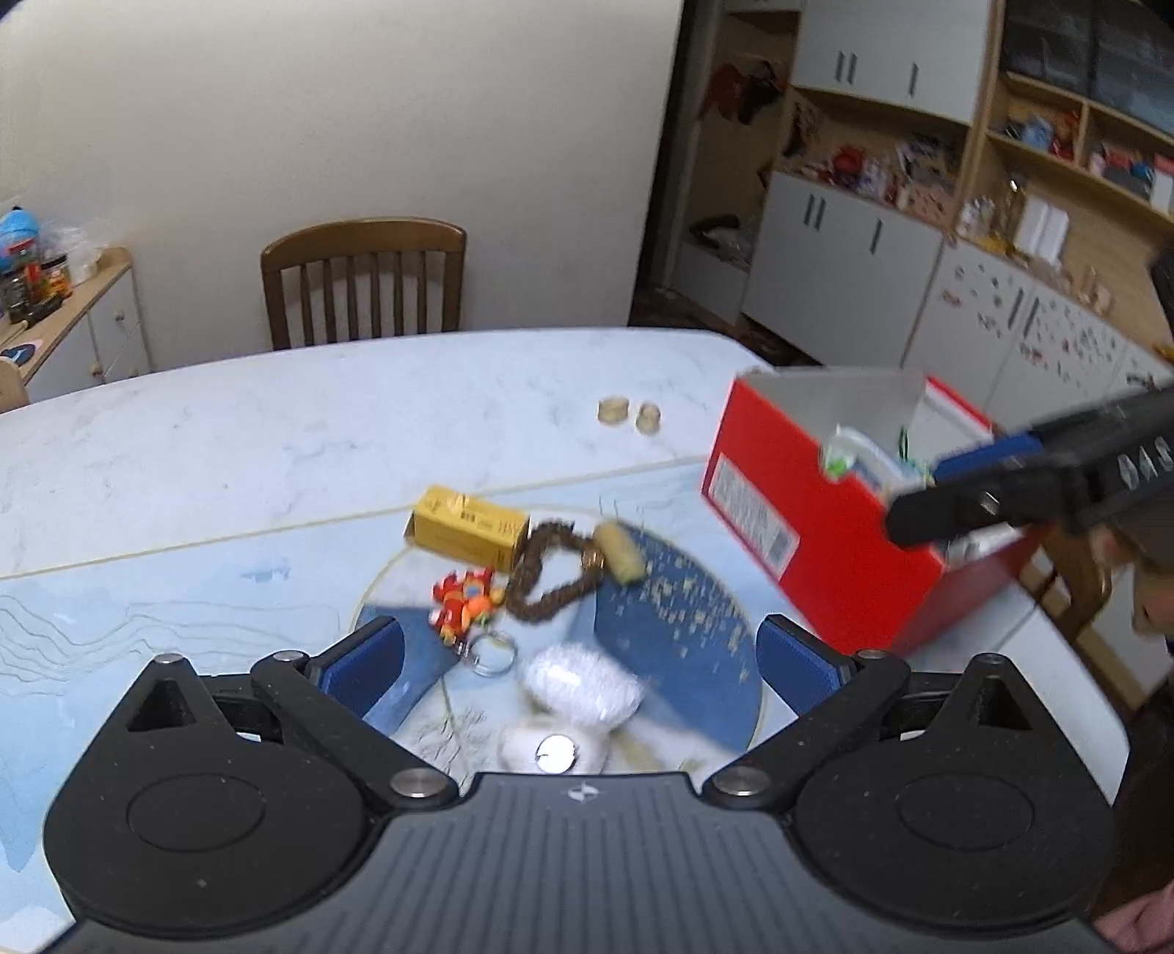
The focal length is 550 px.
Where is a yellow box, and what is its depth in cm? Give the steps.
Pixel: (467, 528)
Edges: (458, 560), (477, 497)
Apparent span = √((477 - 458)² + (560 - 497)²) = 66 px
Physical span ≈ 4.3 cm
Distance = focal length · physical span / apparent span = 550 · 4.3 / 66 = 35.8 cm
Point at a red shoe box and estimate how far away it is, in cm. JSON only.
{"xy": [806, 542], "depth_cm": 34.2}
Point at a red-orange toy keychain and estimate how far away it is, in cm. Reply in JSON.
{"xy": [464, 603], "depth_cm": 31.7}
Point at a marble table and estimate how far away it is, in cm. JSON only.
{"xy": [293, 433], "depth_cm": 44.3}
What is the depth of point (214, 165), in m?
0.81
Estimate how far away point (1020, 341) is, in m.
1.42
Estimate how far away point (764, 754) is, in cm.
6.4
